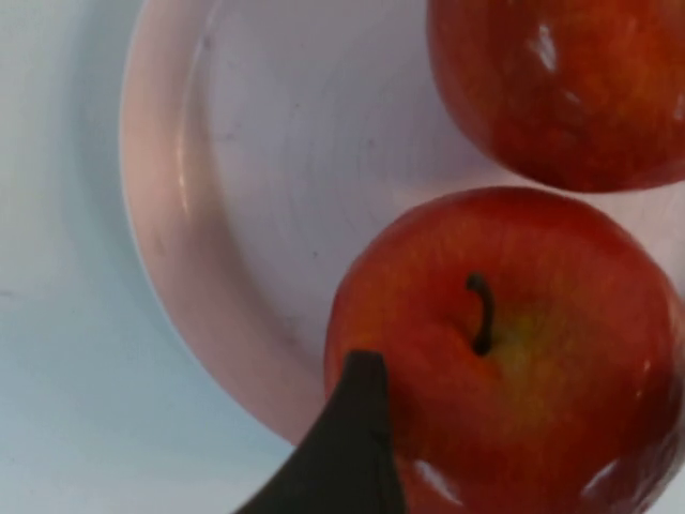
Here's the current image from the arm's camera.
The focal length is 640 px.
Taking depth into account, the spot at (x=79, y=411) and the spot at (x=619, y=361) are 16.5 centimeters apart.
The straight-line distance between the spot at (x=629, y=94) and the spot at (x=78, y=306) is 16.7 centimeters.
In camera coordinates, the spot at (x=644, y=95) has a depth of 11.4 centimeters.
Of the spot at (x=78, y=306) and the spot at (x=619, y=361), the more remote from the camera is the spot at (x=78, y=306).
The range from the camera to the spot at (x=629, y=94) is 11.4 centimeters.
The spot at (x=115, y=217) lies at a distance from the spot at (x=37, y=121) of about 3.6 centimeters.
